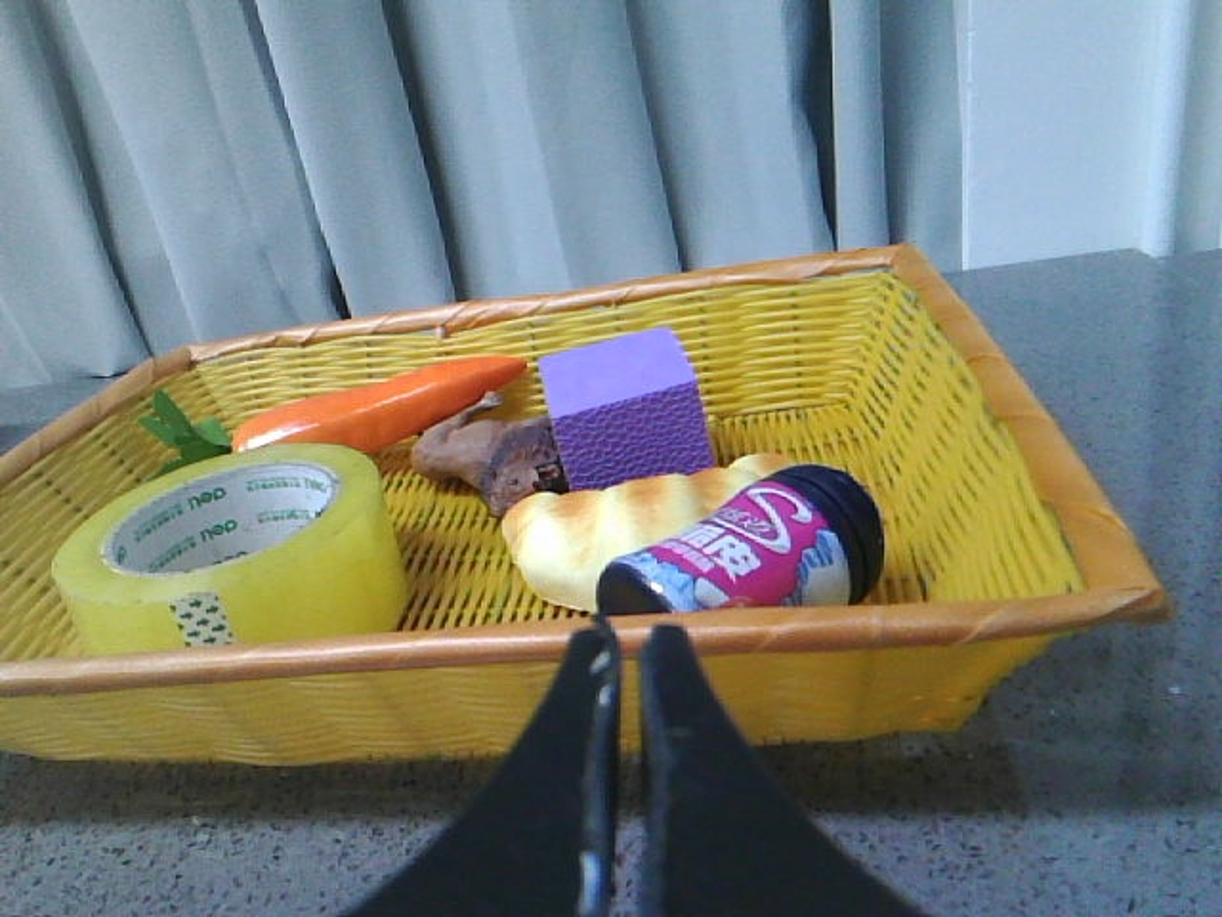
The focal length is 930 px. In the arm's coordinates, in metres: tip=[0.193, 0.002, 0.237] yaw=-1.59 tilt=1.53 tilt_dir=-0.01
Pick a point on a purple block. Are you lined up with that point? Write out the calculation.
Purple block: pixel (619, 404)
Going straight down, the gripper lands: below the picture
Gap right in the picture: about -0.008 m
Gap up in the picture: about 0.238 m
Picture right, in the arm's axes = (cos(yaw), sin(yaw)) = (cos(-1.59), sin(-1.59)) = (-0.019, -1.000)
Picture up, in the arm's axes = (-sin(yaw), cos(yaw)) = (1.000, -0.019)
Move = gap right * picture right + gap up * picture up = -0.008 * (-0.019, -1.000) + 0.238 * (1.000, -0.019) = (0.238, 0.003) m
Goal = tip + move = (0.193, 0.002) + (0.238, 0.003) = (0.431, 0.005) m
Length of the move = sqrt(0.238^2 + 0.003^2) = 0.238 m
Lined up (within 0.02 m)? 0.238 >= 0.02, so no
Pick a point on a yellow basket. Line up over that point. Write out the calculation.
Yellow basket: pixel (1070, 514)
Going straight down, the gripper lands: below the picture
Gap right in the picture: about 0.100 m
Gap up in the picture: about 0.101 m
Picture right, in the arm's axes = (cos(yaw), sin(yaw)) = (cos(-1.59), sin(-1.59)) = (-0.019, -1.000)
Picture up, in the arm's axes = (-sin(yaw), cos(yaw)) = (1.000, -0.019)
Move = gap right * picture right + gap up * picture up = 0.100 * (-0.019, -1.000) + 0.101 * (1.000, -0.019) = (0.099, -0.102) m
Goal = tip + move = (0.193, 0.002) + (0.099, -0.102) = (0.292, -0.100) m
Length of the move = sqrt(0.099^2 + (-0.102)^2) = 0.142 m
Lined up before the move (within 0.02 m)? 0.142 >= 0.02, so no
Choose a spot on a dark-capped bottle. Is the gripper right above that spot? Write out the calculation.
Dark-capped bottle: pixel (749, 545)
Going straight down, the gripper lands: below the picture
Gap right in the picture: about 0.027 m
Gap up in the picture: about 0.140 m
Picture right, in the arm's axes = (cos(yaw), sin(yaw)) = (cos(-1.59), sin(-1.59)) = (-0.019, -1.000)
Picture up, in the arm's axes = (-sin(yaw), cos(yaw)) = (1.000, -0.019)
Move = gap right * picture right + gap up * picture up = 0.027 * (-0.019, -1.000) + 0.140 * (1.000, -0.019) = (0.139, -0.030) m
Goal = tip + move = (0.193, 0.002) + (0.139, -0.030) = (0.332, -0.028) m
Length of the move = sqrt(0.139^2 + (-0.030)^2) = 0.142 m
Lined up (within 0.02 m)? 0.142 >= 0.02, so no
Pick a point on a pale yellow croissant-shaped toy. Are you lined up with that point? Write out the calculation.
Pale yellow croissant-shaped toy: pixel (611, 528)
Going straight down, the gripper lands: below the picture
Gap right in the picture: about -0.014 m
Gap up in the picture: about 0.182 m
Picture right, in the arm's axes = (cos(yaw), sin(yaw)) = (cos(-1.59), sin(-1.59)) = (-0.019, -1.000)
Picture up, in the arm's axes = (-sin(yaw), cos(yaw)) = (1.000, -0.019)
Move = gap right * picture right + gap up * picture up = -0.014 * (-0.019, -1.000) + 0.182 * (1.000, -0.019) = (0.182, 0.011) m
Goal = tip + move = (0.193, 0.002) + (0.182, 0.011) = (0.375, 0.013) m
Length of the move = sqrt(0.182^2 + 0.011^2) = 0.182 m
Lined up (within 0.02 m)? 0.182 >= 0.02, so no
